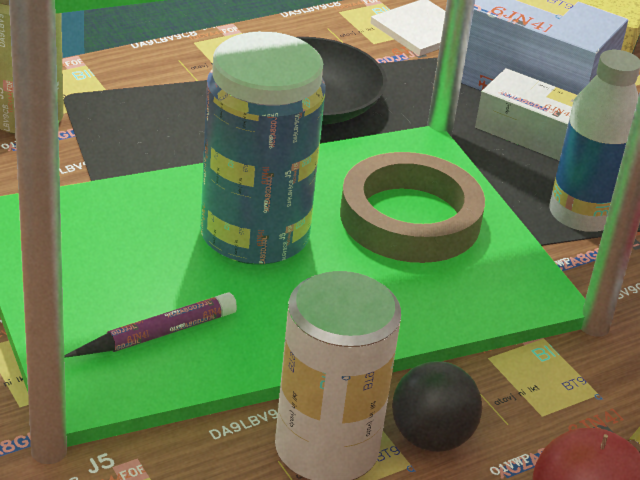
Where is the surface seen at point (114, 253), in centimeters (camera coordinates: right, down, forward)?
(-14.6, 1.0, 103.2)

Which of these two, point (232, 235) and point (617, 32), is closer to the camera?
point (232, 235)

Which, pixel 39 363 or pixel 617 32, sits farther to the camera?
pixel 617 32

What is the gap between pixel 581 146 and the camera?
1.08 metres

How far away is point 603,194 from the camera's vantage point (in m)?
1.10

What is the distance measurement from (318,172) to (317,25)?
0.25 metres

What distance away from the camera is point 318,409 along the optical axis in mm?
853

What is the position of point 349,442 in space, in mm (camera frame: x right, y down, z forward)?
(18, 121, 869)

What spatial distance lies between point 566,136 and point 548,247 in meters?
0.09

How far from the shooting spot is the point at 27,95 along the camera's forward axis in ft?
2.37

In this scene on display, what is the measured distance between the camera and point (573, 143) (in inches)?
42.88

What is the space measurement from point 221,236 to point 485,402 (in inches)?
8.61

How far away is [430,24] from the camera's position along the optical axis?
53.02 inches

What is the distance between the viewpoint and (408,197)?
1.12 m

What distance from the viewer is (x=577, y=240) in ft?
3.66

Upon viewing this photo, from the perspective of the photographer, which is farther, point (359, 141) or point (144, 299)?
point (359, 141)

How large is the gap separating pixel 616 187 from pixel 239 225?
0.26 metres

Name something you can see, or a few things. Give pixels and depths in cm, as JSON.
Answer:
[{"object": "jar", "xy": [261, 147], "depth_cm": 96.7}, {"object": "marker", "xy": [159, 325], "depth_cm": 95.7}]
